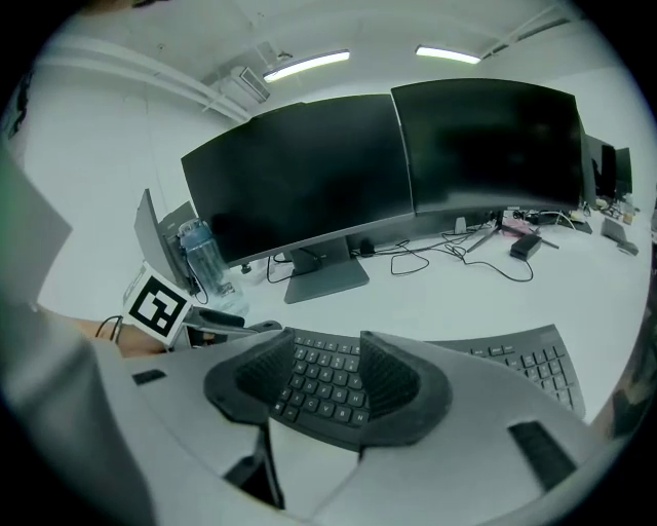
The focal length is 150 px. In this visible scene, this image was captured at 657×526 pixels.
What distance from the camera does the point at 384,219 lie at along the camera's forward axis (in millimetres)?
366

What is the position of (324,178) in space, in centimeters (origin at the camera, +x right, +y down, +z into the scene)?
(-0.6, -17.6, 32.0)

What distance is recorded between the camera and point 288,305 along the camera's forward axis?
1.161 ft

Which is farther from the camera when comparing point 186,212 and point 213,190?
point 186,212

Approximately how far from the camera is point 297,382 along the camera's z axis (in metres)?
0.162

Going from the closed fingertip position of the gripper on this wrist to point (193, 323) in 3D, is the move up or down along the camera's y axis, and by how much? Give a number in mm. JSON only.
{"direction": "down", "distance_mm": 28}

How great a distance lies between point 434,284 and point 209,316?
438 mm

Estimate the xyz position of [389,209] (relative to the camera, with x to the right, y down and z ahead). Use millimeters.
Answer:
(153, -120, 357)

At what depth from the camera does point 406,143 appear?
1.060ft

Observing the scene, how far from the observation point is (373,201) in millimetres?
348

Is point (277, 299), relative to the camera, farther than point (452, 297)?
Yes

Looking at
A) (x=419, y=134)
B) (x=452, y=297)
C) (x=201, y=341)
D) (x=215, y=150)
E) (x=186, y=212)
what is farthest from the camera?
(x=186, y=212)

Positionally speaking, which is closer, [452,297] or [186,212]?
[452,297]

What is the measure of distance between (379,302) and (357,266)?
14.8 centimetres

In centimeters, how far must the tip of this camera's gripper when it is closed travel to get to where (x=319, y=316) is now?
20.1

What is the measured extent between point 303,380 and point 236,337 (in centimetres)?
10.8

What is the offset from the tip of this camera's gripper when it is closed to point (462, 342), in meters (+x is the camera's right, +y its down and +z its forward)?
(0.170, 0.049, 0.031)

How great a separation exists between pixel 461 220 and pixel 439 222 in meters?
0.083

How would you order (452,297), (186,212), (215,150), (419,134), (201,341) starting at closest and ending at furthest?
(201,341), (452,297), (215,150), (419,134), (186,212)

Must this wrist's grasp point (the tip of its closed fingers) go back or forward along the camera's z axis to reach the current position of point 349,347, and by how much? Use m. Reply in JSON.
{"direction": "forward", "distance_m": 0.081}

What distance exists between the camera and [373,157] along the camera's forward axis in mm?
309

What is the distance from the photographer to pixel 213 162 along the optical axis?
0.915ft

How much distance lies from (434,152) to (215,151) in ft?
1.761

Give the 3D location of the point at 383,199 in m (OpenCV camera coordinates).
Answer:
(0.134, -0.139, 0.348)

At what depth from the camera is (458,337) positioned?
0.556 ft

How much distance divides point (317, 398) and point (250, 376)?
0.131 metres

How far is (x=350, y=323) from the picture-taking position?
10.35 inches
